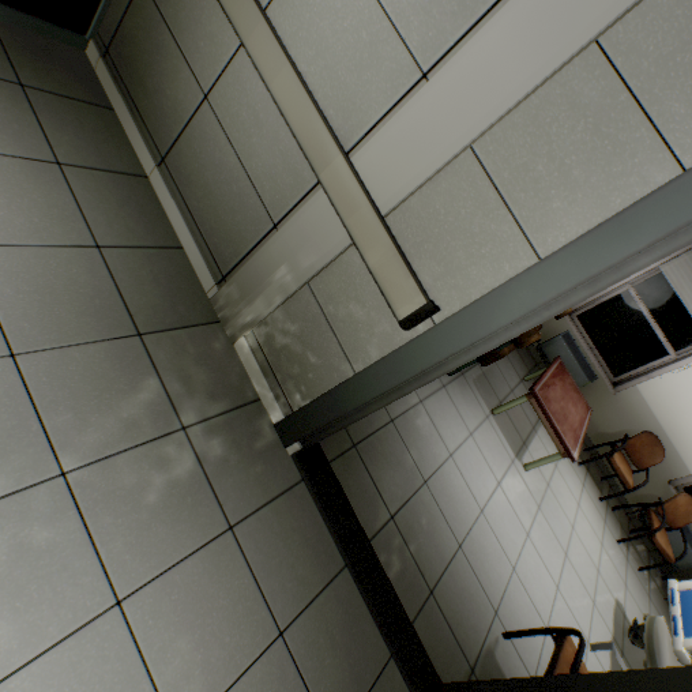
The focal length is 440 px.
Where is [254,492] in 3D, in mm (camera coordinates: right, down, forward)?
(-440, 713, 2187)

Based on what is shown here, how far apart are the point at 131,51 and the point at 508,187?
2.41 m

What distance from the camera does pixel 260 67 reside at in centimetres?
203

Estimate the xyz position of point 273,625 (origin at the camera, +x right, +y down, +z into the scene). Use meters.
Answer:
(-0.31, 1.21, 1.95)

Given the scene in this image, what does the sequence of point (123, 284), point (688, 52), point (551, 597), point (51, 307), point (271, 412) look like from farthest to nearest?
point (551, 597)
point (271, 412)
point (123, 284)
point (51, 307)
point (688, 52)

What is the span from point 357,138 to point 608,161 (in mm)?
996

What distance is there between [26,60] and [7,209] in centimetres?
108

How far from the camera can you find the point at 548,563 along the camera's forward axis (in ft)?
12.6

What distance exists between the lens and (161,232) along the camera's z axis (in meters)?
2.56

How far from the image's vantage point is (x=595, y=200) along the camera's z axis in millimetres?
1398

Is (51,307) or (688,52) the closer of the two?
(688,52)

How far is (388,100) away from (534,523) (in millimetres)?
3833

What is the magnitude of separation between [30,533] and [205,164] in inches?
73.3

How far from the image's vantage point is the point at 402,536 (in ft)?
8.99

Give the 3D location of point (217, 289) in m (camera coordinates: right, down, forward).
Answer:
(-0.72, -0.32, 2.52)

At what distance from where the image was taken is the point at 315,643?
2.04 metres

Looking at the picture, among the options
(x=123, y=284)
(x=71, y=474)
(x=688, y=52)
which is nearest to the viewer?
(x=688, y=52)

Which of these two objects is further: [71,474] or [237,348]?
[237,348]

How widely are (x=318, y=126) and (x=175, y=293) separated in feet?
3.83

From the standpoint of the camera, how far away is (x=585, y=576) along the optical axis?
4203 millimetres

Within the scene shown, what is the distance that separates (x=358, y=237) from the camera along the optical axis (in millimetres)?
1896

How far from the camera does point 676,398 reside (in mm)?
5410

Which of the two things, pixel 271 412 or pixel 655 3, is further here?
pixel 271 412
